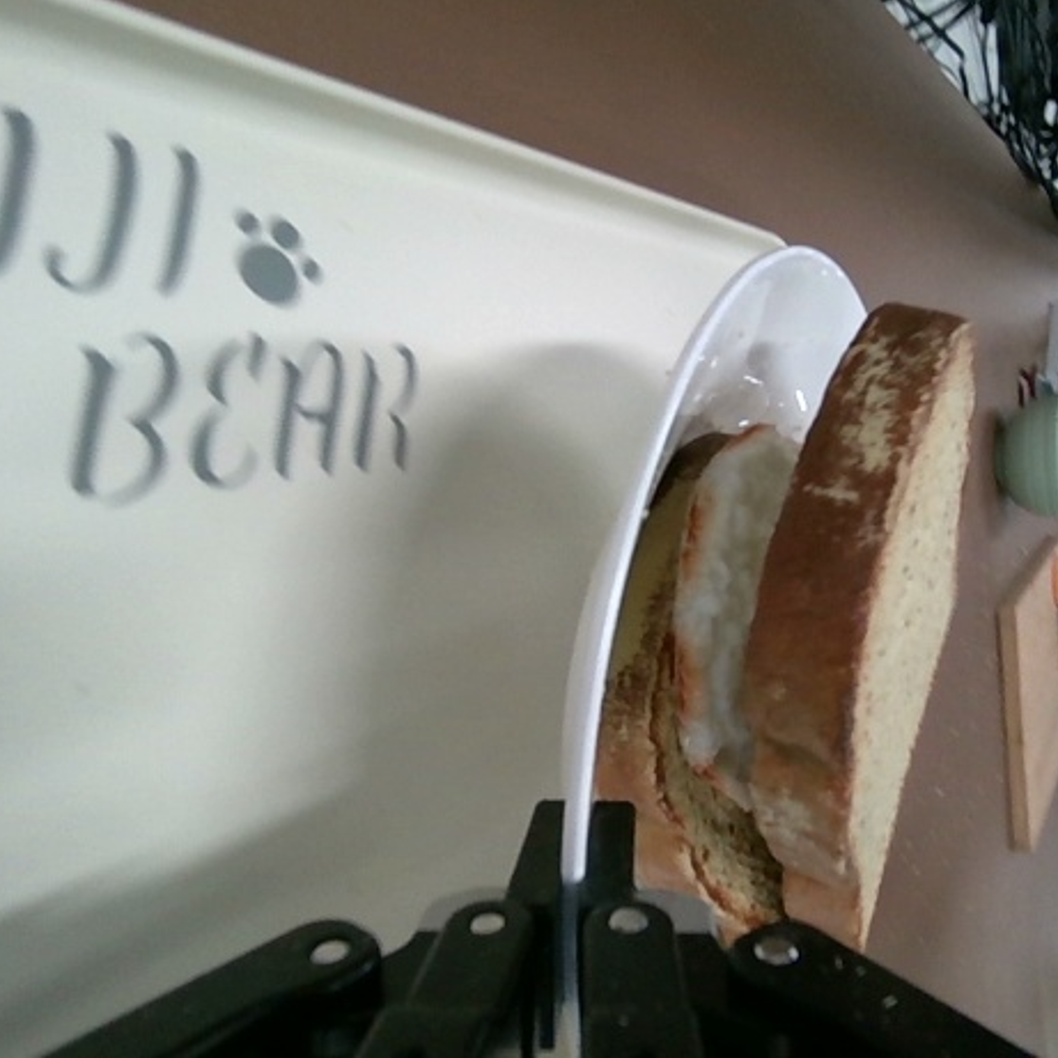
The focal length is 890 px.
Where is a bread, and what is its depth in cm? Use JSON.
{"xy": [854, 600], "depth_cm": 15.1}
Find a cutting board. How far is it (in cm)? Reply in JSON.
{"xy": [1029, 616], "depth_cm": 85.4}
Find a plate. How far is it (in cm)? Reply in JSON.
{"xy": [758, 359], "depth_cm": 21.4}
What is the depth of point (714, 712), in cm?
16.9
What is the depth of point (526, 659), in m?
0.253
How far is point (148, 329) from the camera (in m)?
0.166
